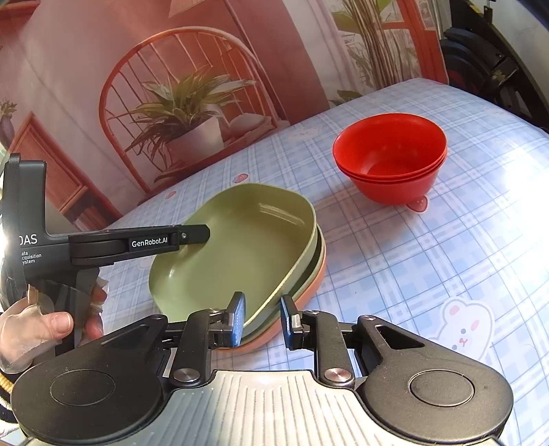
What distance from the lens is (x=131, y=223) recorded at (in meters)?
0.518

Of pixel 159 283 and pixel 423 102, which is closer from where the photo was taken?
pixel 159 283

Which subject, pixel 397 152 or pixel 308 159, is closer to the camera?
pixel 397 152

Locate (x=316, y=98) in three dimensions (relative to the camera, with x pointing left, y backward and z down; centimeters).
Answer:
(-12.6, -54.4, -34.0)

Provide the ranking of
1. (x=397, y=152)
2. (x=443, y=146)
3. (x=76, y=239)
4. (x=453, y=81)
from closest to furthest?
1. (x=76, y=239)
2. (x=443, y=146)
3. (x=397, y=152)
4. (x=453, y=81)

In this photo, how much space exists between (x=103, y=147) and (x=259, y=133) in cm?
40.6

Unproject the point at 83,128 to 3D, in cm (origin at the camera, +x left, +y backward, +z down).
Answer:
(45.6, -48.3, -28.3)

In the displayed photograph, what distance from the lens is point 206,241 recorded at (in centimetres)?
22.4

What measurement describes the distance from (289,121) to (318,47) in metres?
0.205

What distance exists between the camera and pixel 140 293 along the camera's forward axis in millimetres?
333

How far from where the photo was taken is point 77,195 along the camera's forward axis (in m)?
0.604

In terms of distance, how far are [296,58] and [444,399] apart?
616 mm

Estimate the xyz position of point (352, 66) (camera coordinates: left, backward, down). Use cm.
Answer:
(-21.1, -48.1, -41.3)

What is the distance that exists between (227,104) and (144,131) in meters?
0.210

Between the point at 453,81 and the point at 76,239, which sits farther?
the point at 453,81

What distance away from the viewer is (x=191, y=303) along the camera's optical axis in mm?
200

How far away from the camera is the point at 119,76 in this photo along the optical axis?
422 millimetres

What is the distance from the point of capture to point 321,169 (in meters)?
0.328

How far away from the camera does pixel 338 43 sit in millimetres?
440

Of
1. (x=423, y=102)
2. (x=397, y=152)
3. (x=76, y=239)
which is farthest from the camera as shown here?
(x=423, y=102)

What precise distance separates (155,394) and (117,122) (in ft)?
2.113

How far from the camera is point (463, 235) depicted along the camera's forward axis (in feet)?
0.581

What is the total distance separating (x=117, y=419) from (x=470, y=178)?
1.052 ft
